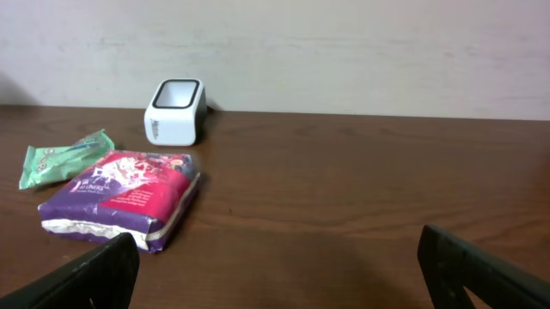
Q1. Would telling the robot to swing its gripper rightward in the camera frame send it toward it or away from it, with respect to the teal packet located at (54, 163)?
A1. away from it

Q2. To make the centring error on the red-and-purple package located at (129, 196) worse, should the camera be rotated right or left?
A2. right

